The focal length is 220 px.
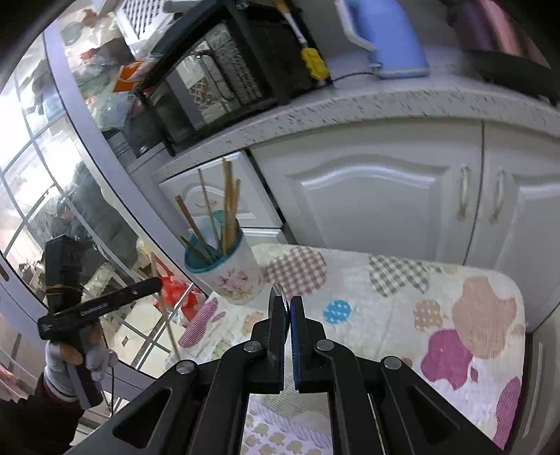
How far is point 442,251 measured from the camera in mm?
369

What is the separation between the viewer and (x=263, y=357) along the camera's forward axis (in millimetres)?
75

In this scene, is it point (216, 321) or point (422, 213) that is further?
point (216, 321)

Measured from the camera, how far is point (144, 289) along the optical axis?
0.699ft

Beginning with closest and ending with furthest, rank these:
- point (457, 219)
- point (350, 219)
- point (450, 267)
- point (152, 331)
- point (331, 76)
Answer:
point (450, 267) < point (457, 219) < point (350, 219) < point (331, 76) < point (152, 331)

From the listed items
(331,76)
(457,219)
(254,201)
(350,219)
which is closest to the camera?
(457,219)

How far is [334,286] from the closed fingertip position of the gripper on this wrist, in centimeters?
23.4

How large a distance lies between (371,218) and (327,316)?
0.729 ft

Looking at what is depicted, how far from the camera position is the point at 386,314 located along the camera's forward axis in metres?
0.274

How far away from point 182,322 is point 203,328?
701 millimetres

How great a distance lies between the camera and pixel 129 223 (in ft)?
2.653

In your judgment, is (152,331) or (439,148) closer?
(439,148)

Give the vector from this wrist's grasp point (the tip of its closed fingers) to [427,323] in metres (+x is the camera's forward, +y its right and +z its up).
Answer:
(0.104, 0.197, -0.067)

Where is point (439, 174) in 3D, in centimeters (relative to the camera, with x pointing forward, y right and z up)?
(26.7, 25.3, 12.0)

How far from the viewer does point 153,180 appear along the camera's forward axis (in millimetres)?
699

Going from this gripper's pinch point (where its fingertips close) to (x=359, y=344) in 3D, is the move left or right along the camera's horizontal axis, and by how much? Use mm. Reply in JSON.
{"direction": "right", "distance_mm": 103}

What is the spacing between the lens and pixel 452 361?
0.591ft

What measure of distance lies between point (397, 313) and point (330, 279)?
0.128 metres

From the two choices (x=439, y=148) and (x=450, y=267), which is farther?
(x=450, y=267)

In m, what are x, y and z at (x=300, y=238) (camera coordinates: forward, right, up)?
(0.571, 0.047, 0.027)

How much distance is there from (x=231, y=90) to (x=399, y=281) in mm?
526

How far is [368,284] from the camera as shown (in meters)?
0.321

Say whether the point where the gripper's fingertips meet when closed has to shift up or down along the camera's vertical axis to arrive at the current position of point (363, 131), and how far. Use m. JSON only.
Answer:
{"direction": "up", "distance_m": 0.218}

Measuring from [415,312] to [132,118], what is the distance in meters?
1.057

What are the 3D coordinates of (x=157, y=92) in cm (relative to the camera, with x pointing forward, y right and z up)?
(47.4, -40.7, 50.8)

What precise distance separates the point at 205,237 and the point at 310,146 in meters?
0.257

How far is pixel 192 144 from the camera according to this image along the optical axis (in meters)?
0.612
